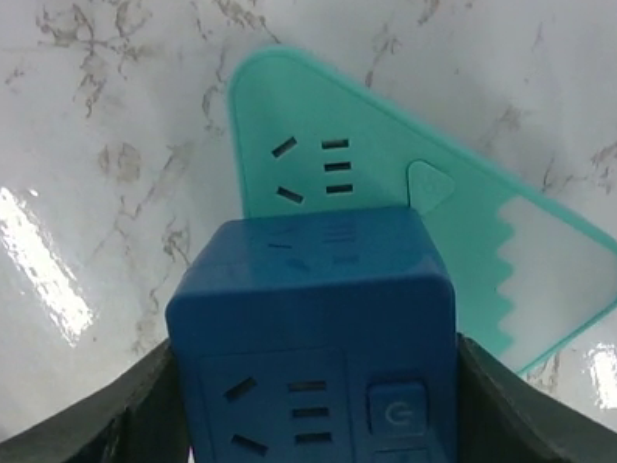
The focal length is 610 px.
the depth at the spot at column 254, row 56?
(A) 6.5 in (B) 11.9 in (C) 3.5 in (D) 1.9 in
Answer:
A
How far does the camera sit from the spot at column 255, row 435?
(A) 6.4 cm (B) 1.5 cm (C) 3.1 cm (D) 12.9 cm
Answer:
D
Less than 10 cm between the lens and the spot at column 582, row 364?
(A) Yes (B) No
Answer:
B
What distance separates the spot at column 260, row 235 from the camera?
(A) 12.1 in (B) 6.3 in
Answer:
B
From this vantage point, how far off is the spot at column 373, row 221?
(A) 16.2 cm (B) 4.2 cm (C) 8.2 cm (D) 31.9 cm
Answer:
A
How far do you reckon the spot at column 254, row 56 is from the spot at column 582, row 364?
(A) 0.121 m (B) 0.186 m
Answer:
B
